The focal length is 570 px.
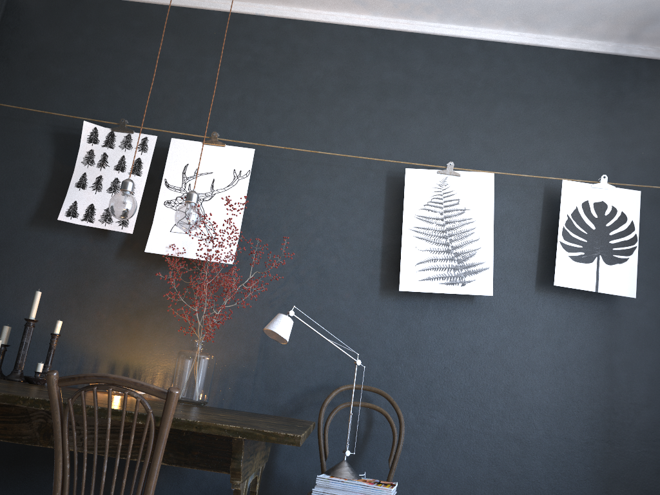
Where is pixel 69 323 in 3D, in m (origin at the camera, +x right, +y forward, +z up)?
(-1.33, 2.92, -0.34)

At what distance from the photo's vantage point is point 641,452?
274cm

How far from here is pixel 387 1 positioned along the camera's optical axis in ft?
10.4

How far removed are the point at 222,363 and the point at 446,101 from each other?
1881 mm

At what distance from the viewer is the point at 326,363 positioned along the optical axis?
286 centimetres

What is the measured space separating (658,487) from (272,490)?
6.00ft

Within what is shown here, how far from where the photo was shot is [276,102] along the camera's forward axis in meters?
3.22

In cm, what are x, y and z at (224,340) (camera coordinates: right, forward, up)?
(-53, 289, -43)

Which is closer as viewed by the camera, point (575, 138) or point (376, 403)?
point (376, 403)

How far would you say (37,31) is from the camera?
132 inches

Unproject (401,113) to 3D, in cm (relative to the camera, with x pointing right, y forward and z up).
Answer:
(40, 319, 80)

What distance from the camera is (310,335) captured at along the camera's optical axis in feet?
9.50

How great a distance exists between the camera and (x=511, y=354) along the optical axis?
9.39 ft

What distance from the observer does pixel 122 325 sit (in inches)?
115

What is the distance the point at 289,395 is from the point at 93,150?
1.65 m

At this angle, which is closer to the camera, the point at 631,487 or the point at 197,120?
the point at 631,487

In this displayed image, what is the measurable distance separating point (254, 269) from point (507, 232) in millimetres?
1344

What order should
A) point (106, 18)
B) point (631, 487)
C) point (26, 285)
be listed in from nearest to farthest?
point (631, 487) → point (26, 285) → point (106, 18)

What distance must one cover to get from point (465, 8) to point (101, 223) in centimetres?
227

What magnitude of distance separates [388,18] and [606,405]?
2.39 meters

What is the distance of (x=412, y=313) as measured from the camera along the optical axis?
2918 mm

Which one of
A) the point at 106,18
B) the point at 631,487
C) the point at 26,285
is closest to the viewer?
the point at 631,487

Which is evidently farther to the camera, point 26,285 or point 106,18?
point 106,18
